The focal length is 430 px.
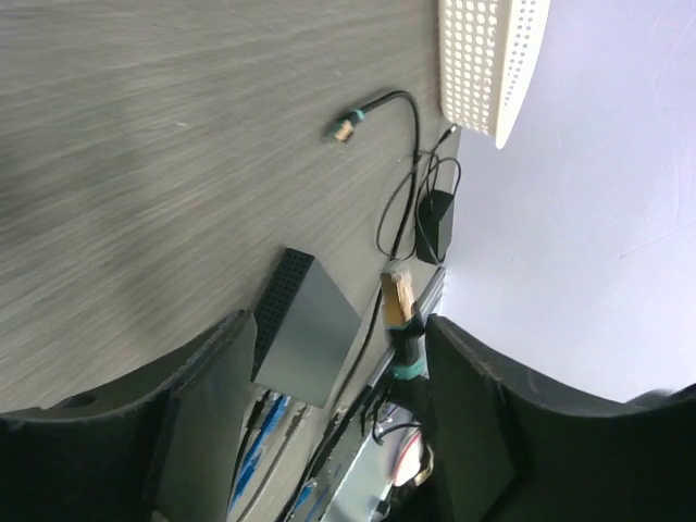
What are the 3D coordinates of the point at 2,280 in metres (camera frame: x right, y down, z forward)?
(-0.127, 0.006, 0.154)

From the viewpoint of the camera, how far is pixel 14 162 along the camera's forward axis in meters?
0.15

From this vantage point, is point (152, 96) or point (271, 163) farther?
point (271, 163)

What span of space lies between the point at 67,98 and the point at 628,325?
90.8cm

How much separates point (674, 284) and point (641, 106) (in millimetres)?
308

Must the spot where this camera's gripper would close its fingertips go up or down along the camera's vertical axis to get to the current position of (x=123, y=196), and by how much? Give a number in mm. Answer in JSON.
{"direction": "up", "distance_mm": 48}

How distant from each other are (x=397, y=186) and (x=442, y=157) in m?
0.17

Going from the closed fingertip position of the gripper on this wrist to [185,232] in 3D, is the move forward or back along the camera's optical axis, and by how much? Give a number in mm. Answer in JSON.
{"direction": "forward", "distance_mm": 80}

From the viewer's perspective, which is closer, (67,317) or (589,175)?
(67,317)

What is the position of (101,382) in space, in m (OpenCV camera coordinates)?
(-0.121, 0.058, 0.207)

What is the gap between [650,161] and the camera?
25.35 inches

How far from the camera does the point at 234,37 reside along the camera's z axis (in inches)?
8.61

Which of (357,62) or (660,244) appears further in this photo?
(660,244)

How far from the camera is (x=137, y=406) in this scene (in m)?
0.06

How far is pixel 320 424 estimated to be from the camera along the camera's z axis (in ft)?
1.67

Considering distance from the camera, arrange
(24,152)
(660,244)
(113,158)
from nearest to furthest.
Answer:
(24,152) → (113,158) → (660,244)

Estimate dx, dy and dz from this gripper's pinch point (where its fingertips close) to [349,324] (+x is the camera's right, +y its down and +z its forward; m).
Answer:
(0.004, 0.042, 0.273)

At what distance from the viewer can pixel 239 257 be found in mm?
278

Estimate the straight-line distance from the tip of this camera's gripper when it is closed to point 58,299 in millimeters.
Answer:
121

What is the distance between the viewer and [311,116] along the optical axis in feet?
1.00

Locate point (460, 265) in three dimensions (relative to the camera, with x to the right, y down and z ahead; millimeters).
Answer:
(235, 5, 901)

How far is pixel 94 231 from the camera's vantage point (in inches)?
7.14

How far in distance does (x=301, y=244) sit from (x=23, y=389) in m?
0.21

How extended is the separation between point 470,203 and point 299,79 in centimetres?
59.7

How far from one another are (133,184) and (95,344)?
0.252ft

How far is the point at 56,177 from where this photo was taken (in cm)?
16.1

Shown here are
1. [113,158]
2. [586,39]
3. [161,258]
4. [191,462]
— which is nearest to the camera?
[191,462]
